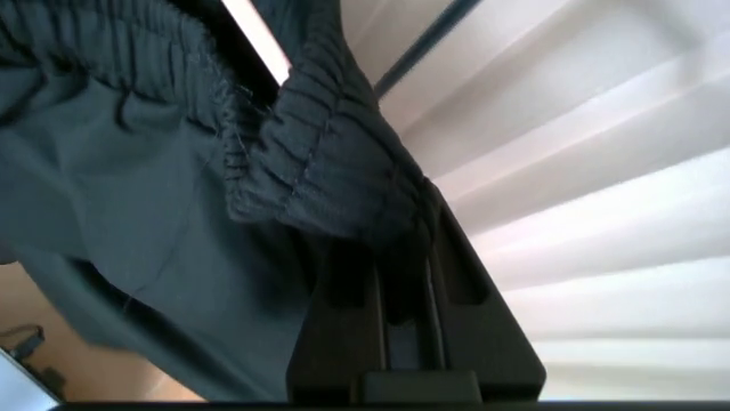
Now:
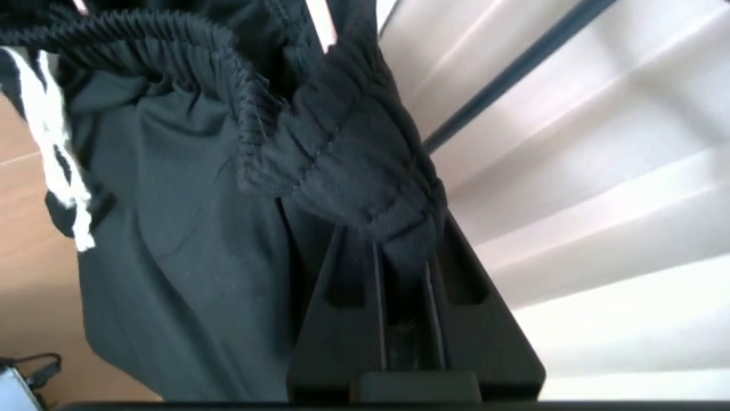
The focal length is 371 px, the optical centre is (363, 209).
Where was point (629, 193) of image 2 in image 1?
[599, 108]
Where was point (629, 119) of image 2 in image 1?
[601, 27]
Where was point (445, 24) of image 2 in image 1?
out of view
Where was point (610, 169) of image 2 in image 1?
[581, 84]
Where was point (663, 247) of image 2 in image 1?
[630, 160]
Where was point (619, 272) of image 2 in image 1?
[588, 187]
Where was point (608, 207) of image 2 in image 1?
[578, 123]
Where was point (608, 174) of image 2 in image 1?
[579, 89]
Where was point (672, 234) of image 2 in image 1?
[639, 146]
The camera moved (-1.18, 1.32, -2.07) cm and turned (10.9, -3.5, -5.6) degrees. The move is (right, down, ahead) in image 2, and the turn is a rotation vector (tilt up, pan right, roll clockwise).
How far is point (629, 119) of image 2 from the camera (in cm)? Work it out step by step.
Match in image 1: (601, 27)
Lens distortion: small
Corrected for the turn = (601, 27) rotated by (-10.9, 3.5, 5.6) degrees = (630, 126)
Parallax in y = 126 − 119 = 7 px, too small to triangulate
Depth by eye ≈ 52.4 cm
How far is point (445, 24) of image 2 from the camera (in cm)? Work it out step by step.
Match in image 1: out of view, so can't triangulate
Depth by eye ≈ 64.0 cm
